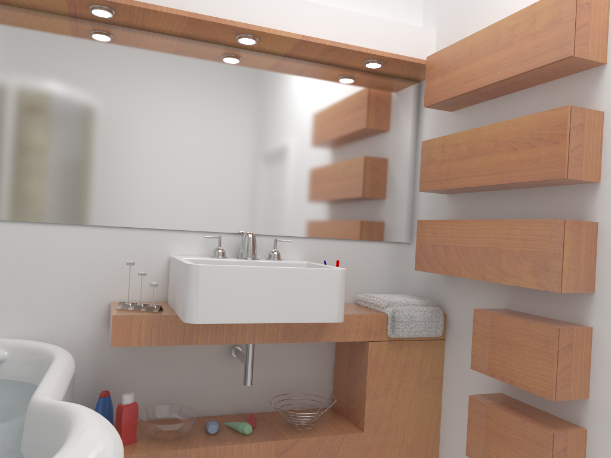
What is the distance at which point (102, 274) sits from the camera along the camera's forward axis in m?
2.33

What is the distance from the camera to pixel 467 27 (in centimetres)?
254

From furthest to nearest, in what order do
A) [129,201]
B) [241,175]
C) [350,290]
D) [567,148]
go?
[350,290] > [241,175] > [129,201] > [567,148]

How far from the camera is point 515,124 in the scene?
1984 millimetres

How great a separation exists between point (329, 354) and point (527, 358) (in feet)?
3.65

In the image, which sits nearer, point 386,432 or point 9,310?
point 9,310

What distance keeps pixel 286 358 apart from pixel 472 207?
3.81 ft

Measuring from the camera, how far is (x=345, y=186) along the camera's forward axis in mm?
2747

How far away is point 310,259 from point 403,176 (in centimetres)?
69

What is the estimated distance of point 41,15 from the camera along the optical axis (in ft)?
7.29

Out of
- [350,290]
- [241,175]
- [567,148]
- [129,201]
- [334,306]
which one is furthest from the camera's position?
[350,290]

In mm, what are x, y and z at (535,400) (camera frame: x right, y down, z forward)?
(882, 658, 2030)

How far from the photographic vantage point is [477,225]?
2.15 m

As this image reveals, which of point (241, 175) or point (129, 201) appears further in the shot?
point (241, 175)

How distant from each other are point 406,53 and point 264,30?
2.66 feet

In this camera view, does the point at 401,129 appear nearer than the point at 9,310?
No

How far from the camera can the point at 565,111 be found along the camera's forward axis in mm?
1772

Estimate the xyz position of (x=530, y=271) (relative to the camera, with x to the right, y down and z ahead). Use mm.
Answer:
(797, 151, 1877)

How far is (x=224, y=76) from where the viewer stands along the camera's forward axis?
251 cm

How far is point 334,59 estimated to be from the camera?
2.62 m

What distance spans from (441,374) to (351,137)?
4.17 ft

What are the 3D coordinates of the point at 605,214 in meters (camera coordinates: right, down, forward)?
(1.02, -0.05, 1.79)

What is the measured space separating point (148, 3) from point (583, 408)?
2312mm
